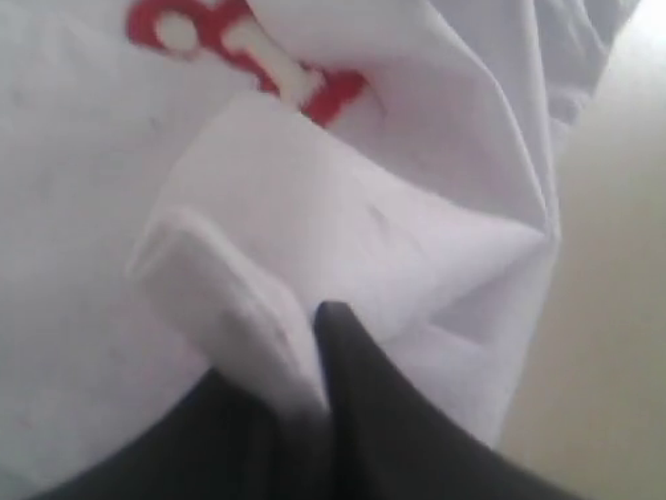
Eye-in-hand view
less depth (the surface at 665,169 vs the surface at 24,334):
the surface at 24,334
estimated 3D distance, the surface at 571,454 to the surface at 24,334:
23.7 centimetres
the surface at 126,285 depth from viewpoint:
22.8 centimetres
